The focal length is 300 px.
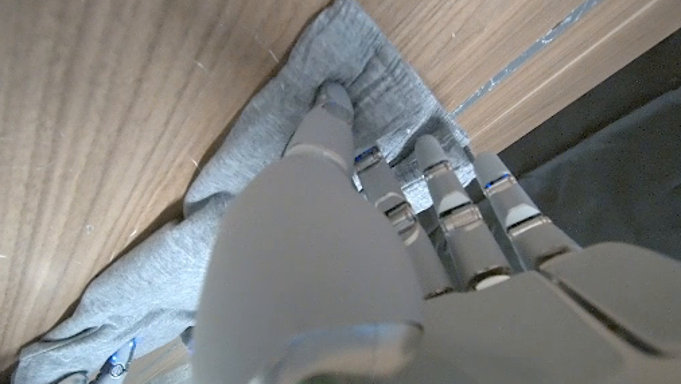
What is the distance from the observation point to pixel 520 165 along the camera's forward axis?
466mm

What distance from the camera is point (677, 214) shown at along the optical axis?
1.179 feet

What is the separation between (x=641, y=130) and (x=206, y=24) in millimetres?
525

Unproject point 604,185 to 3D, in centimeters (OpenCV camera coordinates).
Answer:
(36.6, -0.7, 40.4)

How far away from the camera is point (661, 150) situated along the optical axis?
0.38 meters

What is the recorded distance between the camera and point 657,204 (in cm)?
37.1

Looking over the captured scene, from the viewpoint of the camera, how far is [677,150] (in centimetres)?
36.8

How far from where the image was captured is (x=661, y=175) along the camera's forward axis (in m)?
0.37

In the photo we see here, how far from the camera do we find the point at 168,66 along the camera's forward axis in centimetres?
10.8

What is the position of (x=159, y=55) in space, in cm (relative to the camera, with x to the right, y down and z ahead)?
(-5.9, -4.0, 10.4)

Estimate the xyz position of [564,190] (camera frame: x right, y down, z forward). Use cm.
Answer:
(32.9, -0.1, 43.0)

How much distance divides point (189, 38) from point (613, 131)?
0.52 m

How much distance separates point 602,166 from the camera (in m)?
0.41

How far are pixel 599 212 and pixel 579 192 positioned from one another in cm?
3.5

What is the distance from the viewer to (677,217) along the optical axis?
359mm

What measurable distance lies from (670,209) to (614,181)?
6.5 centimetres
